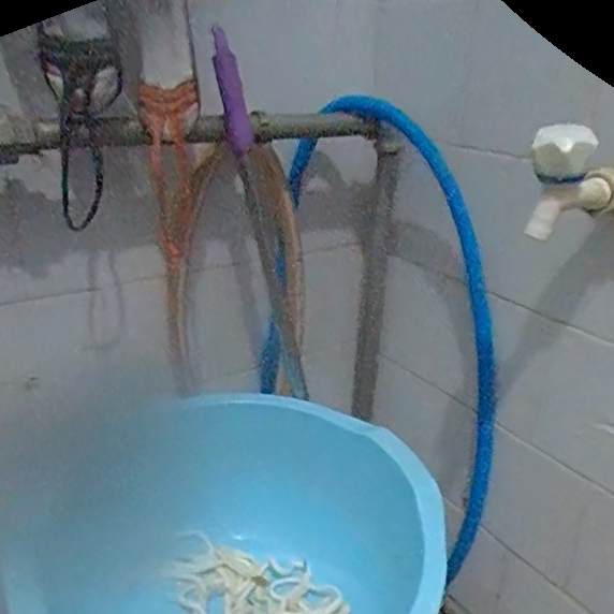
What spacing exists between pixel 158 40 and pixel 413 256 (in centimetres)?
39.3

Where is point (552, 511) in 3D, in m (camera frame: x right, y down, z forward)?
(0.273, 0.228, 0.673)

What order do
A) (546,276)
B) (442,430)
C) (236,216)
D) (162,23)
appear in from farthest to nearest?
(442,430) → (236,216) → (546,276) → (162,23)

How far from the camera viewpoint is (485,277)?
0.652 metres

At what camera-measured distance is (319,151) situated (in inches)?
27.86

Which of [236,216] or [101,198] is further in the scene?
[236,216]

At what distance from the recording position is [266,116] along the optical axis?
0.628m

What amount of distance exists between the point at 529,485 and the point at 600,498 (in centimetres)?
8.1

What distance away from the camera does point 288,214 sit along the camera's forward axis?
2.398 feet

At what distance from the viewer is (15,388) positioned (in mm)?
667

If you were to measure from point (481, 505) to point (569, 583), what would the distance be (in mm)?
122

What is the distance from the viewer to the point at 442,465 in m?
0.780

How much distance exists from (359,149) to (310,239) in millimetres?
126

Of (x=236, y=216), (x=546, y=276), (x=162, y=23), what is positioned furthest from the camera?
(x=236, y=216)

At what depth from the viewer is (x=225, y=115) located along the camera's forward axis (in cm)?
58.7

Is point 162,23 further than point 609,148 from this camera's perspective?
No

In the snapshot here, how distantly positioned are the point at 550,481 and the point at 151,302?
19.41 inches

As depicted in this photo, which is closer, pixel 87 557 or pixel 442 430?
pixel 87 557

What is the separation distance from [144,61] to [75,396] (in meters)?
0.407

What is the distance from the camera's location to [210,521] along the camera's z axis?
27.31 inches

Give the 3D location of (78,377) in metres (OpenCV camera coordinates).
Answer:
(-0.272, 0.084, 0.719)

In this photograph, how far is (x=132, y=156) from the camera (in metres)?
0.570

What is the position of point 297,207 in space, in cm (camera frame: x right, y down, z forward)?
(-1.1, -12.0, 73.3)
